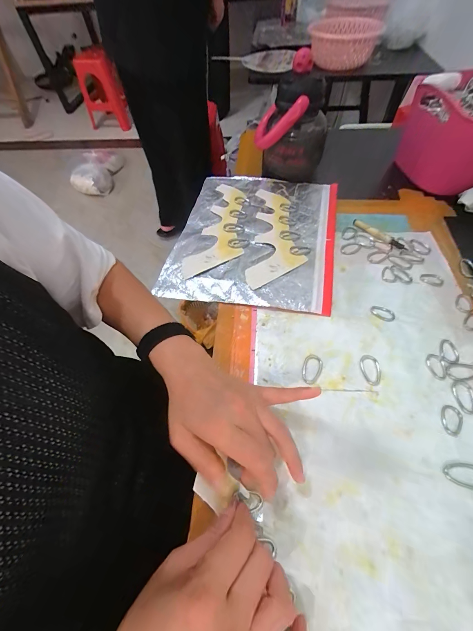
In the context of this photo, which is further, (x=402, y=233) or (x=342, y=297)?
(x=402, y=233)

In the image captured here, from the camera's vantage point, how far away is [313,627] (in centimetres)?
19.1

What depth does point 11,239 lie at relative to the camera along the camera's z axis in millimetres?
206

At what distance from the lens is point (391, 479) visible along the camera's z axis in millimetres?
241

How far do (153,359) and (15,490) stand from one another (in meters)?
0.14

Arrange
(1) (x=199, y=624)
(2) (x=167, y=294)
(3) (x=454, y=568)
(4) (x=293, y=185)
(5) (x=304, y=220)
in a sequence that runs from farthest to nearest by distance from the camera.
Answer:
(4) (x=293, y=185) → (5) (x=304, y=220) → (2) (x=167, y=294) → (3) (x=454, y=568) → (1) (x=199, y=624)

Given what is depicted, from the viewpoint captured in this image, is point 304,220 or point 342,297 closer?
point 342,297

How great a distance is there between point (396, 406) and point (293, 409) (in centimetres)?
10.7

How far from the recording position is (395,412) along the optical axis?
271 millimetres

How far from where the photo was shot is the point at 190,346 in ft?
0.95

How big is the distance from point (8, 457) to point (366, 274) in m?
0.43

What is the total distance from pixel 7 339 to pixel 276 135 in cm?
49.9

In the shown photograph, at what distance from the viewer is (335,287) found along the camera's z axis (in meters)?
0.36

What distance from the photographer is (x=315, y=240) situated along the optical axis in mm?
419

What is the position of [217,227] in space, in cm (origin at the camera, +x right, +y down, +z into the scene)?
(-3.2, -14.9, 44.7)

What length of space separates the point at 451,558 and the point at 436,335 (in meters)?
0.21

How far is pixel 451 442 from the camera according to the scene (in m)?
0.25

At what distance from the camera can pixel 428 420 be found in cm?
26.5

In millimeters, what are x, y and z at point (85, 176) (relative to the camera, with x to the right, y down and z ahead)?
(-1041, -959, 1821)

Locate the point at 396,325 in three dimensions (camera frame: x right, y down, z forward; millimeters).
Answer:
(198, 12, 326)

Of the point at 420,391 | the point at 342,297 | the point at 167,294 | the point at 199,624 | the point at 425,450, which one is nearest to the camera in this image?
the point at 199,624

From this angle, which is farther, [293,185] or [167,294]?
[293,185]

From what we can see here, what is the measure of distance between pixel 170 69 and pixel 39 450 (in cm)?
130.2
